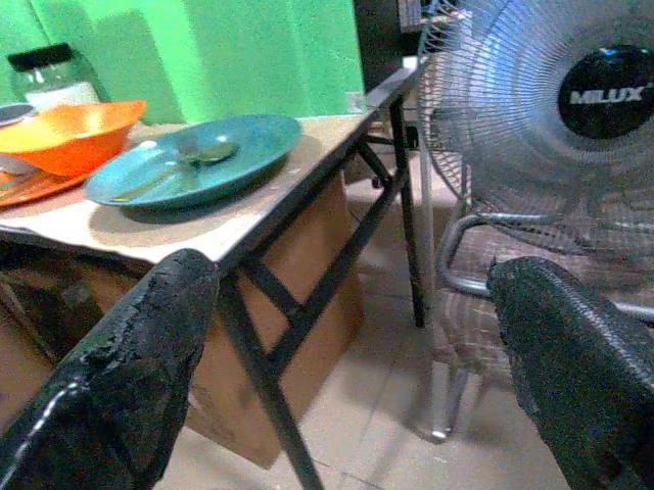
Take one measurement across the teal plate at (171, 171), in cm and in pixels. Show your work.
True size ≈ 21.4 cm
Edges: (86, 196), (300, 135)
Apparent size = √((300 − 86)² + (196 − 135)²) = 223 px
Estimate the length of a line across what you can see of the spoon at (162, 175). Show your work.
True size ≈ 14.3 cm
Edges: (111, 198), (235, 144)
Apparent size = √((235 − 111)² + (198 − 144)²) = 135 px
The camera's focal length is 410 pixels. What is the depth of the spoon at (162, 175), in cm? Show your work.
Depth = focal length × true size / apparent size = 410 × 14.3 / 135 = 43.4 cm
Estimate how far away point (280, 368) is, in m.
0.505
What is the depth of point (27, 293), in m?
0.854
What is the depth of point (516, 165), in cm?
47.7
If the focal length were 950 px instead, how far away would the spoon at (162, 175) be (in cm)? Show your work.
Depth = focal length × true size / apparent size = 950 × 14.3 / 135 = 100.6 cm
